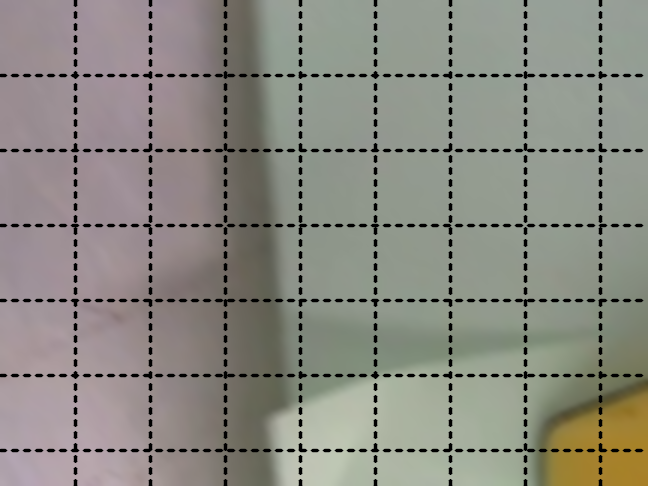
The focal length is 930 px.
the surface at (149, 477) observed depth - 16.8 centimetres
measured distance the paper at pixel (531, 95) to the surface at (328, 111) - 4.0 centimetres
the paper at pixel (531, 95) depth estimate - 17.9 centimetres
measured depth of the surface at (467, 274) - 17.6 centimetres
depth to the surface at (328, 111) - 18.5 centimetres
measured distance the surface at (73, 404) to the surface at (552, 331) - 8.7 centimetres
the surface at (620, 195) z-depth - 17.4 centimetres
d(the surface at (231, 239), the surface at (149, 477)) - 4.8 centimetres
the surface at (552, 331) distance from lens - 17.1 centimetres
